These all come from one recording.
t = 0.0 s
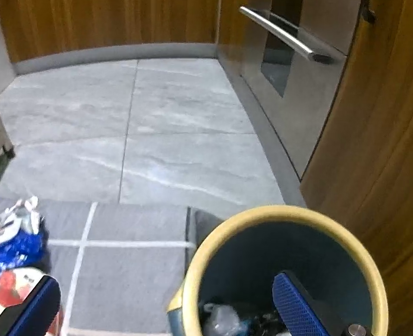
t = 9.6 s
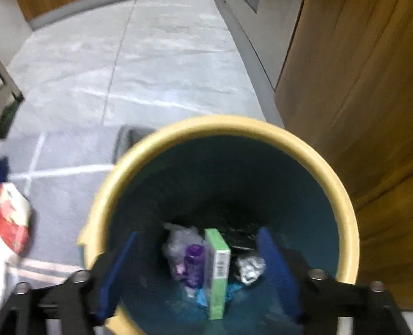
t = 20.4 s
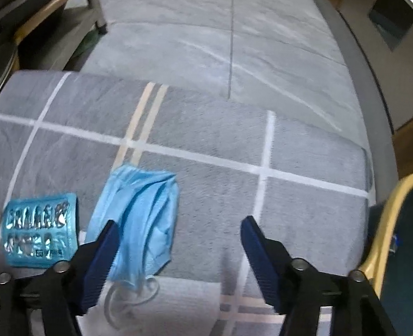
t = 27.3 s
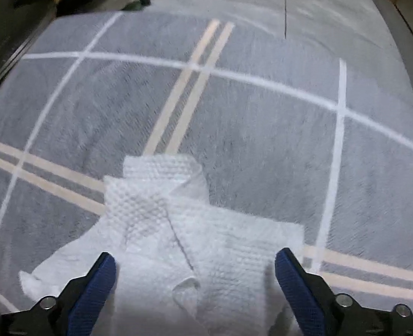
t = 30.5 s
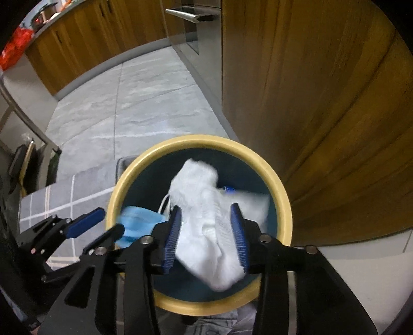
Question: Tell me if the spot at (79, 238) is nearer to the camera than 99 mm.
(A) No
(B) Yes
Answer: A

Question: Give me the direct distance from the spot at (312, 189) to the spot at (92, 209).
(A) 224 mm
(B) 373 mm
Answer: B

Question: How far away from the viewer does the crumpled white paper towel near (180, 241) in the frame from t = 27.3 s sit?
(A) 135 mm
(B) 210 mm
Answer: A

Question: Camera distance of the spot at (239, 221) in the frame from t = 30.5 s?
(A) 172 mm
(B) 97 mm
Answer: B

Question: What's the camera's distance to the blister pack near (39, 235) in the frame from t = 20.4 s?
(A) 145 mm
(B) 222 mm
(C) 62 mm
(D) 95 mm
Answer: A

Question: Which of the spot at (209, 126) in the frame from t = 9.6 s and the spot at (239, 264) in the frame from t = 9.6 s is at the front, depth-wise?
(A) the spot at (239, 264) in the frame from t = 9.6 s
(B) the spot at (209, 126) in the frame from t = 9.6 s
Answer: B

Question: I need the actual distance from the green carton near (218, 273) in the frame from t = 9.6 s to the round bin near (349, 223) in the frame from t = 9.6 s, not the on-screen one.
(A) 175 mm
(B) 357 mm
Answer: A

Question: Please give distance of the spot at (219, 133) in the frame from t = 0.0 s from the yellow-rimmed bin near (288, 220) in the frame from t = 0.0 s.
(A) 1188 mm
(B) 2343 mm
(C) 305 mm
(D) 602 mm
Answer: D

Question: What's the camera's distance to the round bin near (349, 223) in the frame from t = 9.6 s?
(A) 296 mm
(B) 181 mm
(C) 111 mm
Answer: B

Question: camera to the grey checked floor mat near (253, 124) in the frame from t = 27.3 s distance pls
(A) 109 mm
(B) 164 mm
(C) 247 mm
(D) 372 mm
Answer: B

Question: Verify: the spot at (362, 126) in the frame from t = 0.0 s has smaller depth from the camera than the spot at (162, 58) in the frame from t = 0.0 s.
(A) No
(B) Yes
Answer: B

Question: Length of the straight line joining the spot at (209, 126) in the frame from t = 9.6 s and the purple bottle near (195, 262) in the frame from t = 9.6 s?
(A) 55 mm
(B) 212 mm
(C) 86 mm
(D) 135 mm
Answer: B

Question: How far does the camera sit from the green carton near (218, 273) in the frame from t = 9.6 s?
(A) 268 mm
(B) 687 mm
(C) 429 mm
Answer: A

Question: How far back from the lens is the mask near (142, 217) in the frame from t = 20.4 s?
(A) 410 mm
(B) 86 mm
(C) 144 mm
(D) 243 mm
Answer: C

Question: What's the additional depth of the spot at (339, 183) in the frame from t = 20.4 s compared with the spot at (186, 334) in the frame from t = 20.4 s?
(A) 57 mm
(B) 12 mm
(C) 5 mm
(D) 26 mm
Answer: A

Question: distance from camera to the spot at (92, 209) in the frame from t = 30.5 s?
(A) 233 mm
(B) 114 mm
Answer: A

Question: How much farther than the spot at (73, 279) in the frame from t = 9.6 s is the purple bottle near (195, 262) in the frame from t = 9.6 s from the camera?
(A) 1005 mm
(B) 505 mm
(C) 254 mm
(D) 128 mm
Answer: C

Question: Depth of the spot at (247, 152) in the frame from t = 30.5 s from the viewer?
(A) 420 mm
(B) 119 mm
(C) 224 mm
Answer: C

